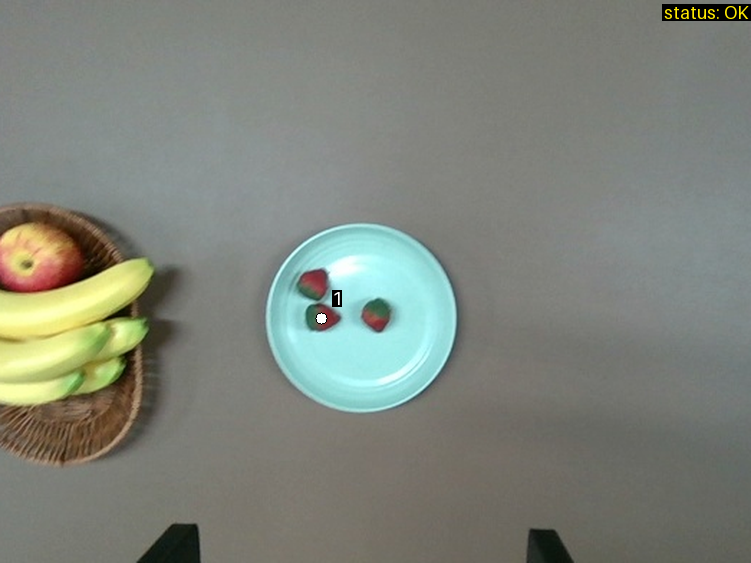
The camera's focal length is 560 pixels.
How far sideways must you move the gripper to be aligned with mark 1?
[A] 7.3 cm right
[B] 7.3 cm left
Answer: [B] 7.3 cm left
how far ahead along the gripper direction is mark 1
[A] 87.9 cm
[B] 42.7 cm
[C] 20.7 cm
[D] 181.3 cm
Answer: [B] 42.7 cm
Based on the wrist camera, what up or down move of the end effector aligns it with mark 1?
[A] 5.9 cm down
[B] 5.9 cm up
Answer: [B] 5.9 cm up
